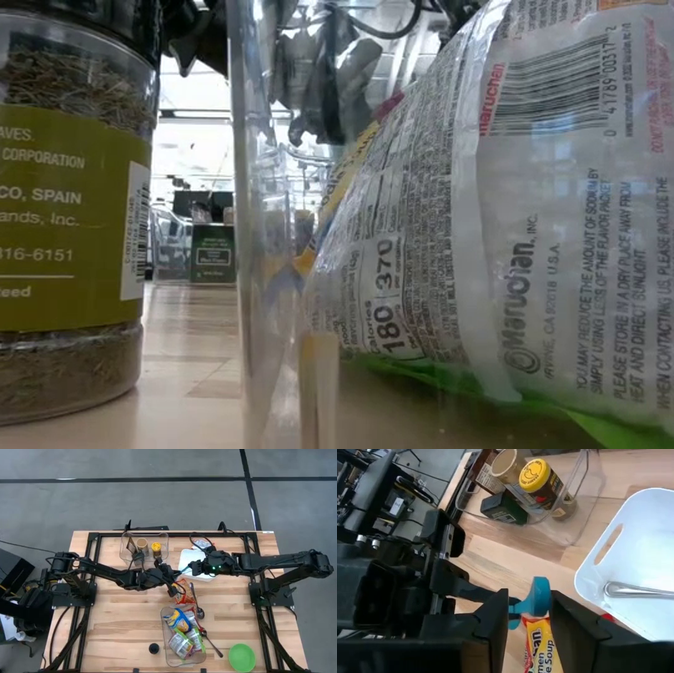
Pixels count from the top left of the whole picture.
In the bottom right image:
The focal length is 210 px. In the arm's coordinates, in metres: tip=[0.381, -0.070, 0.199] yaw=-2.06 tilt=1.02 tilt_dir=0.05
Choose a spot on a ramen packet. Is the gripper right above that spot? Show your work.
Ramen packet: pixel (538, 644)
Going straight down, the gripper lands at: (625, 635)
Gap right in the image ≈ -0.089 m
Gap up in the image ≈ -0.010 m
Image right, in the arm's axes = (cos(yaw), sin(yaw)) = (cos(-2.06), sin(-2.06)) = (-0.470, -0.883)
Image up, in the arm's axes = (-sin(yaw), cos(yaw)) = (0.883, -0.470)
Move = gap right * image right + gap up * image up = -0.089 * (-0.470, -0.883) + (-0.010) * (0.883, -0.470) = (0.033, 0.083) m
Target = tip + move = (0.381, -0.070) + (0.033, 0.083) = (0.414, 0.013) m
Distance to move = sqrt(0.033^2 + 0.083^2) = 0.089 m
Lined up (within 0.02 m)? 0.089 >= 0.02, so no
